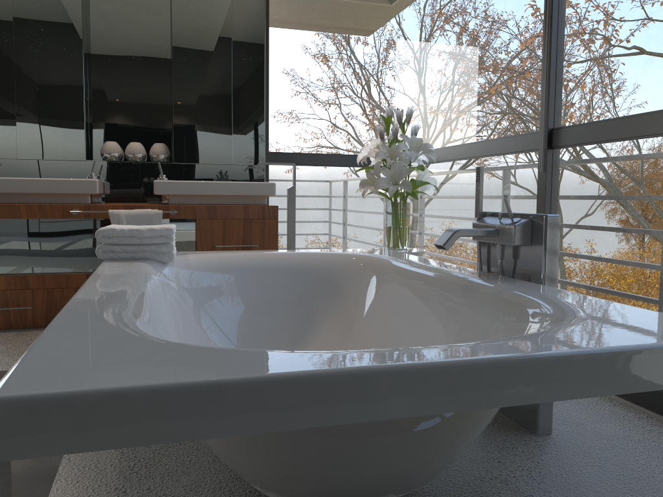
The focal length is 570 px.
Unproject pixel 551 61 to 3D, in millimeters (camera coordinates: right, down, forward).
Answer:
(981, -808, 2561)

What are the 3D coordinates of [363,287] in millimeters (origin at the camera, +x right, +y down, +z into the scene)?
(140, 193, 2509)

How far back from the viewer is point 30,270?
3.30 m

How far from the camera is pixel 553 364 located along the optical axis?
959 mm

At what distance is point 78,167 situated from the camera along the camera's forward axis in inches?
146

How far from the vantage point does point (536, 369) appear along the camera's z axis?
0.95 metres

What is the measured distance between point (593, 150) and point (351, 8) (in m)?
6.98

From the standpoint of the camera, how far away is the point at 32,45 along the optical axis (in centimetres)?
356

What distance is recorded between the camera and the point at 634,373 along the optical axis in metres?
1.01

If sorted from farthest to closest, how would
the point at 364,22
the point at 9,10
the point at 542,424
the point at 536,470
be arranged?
the point at 364,22 → the point at 9,10 → the point at 542,424 → the point at 536,470

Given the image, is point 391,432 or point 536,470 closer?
point 391,432

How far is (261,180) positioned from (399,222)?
4.38ft

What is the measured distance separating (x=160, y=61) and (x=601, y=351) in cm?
374

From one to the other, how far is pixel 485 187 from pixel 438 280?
9.98 ft

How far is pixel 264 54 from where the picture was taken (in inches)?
157

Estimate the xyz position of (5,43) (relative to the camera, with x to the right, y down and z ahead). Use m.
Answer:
(-2.01, -1.23, 3.53)

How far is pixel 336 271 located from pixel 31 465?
1.41 m

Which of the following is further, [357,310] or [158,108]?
[158,108]

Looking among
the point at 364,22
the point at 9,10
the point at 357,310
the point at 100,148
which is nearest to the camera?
the point at 357,310

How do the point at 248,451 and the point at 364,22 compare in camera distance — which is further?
the point at 364,22

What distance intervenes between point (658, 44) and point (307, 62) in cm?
411

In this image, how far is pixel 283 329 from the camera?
2542mm

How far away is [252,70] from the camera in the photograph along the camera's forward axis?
3.98 meters
